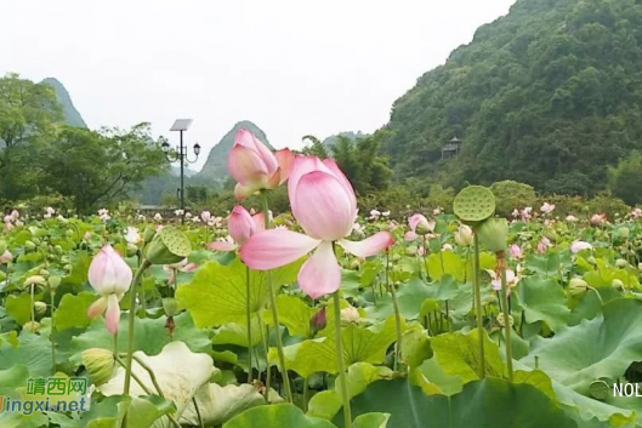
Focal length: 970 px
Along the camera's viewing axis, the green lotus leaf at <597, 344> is 237 cm out.
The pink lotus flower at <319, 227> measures 18 cm across.
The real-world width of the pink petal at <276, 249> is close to 5 cm.
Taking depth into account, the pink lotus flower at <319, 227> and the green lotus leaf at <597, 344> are 115 cm apart.
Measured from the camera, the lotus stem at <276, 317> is 177 cm away.
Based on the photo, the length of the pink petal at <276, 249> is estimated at 11 cm.
